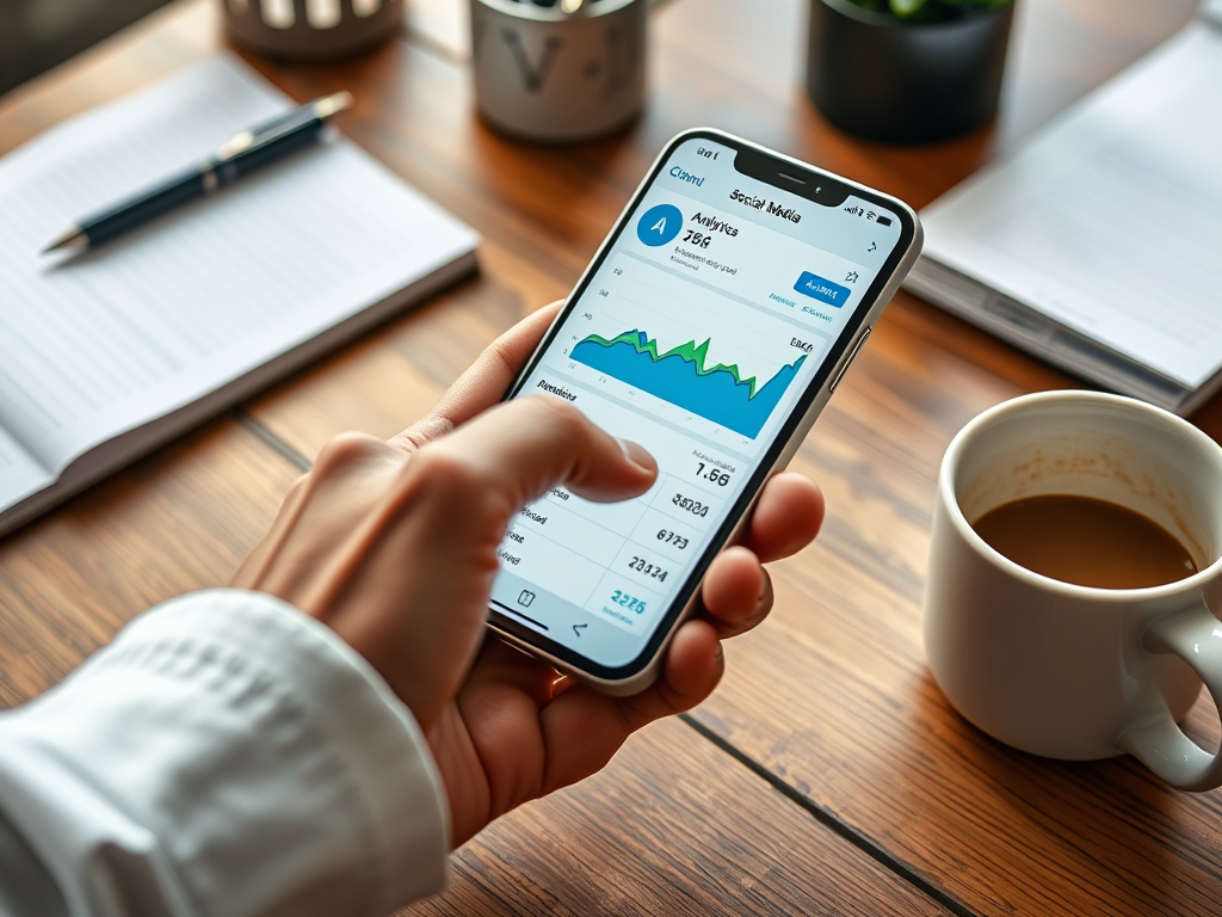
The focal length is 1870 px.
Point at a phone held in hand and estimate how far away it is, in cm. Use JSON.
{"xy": [690, 388], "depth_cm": 53.4}
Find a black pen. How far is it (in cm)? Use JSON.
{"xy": [209, 171], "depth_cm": 67.8}
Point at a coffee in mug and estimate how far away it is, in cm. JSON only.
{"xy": [1086, 543], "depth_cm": 52.7}
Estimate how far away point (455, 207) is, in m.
0.695
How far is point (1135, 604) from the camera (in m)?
0.468
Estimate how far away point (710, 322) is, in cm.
53.9
